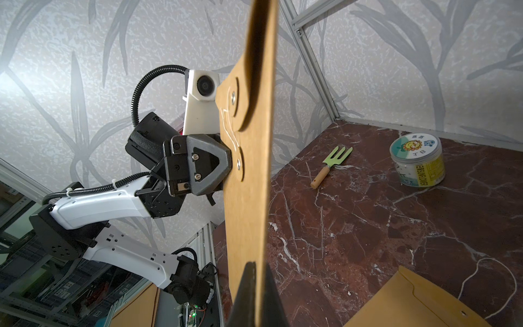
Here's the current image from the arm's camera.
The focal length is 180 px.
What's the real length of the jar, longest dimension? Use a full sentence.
In the real world, the longest dimension of the jar is about 11 centimeters.

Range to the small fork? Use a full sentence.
The estimated depth of the small fork from the camera is 63 centimeters.

